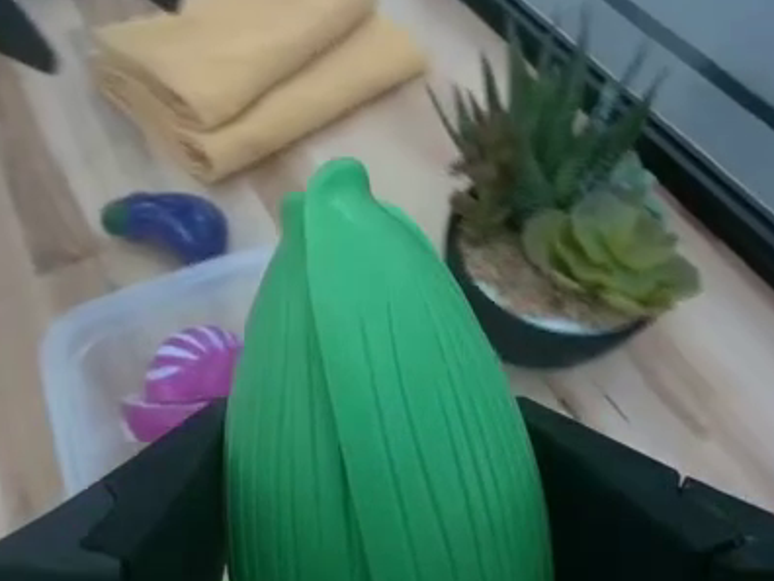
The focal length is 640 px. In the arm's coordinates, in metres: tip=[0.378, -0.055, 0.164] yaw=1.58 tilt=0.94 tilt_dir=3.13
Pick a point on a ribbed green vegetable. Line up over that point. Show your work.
Ribbed green vegetable: at (378, 445)
Going straight down, the gripper lands at: (370, 422)
Error right in the picture ≈ -0.003 m
Error up in the picture ≈ -0.017 m
Picture right, in the arm's axes = (cos(yaw), sin(yaw)) = (cos(1.58), sin(1.58)) = (-0.009, 1.000)
Picture up, in the arm's axes = (-sin(yaw), cos(yaw)) = (-1.000, -0.009)
Move = error right × picture right + error up × picture up = -0.003 × (-0.009, 1.000) + (-0.017) × (-1.000, -0.009) = (0.017, -0.003) m
New position = tip + move = (0.378, -0.055) + (0.017, -0.003) = (0.395, -0.058) m
Distance to move = √(0.017² + (-0.003)²) = 0.017 m
Lined up before moving (within 0.02 m)? 0.017 < 0.02, so yes
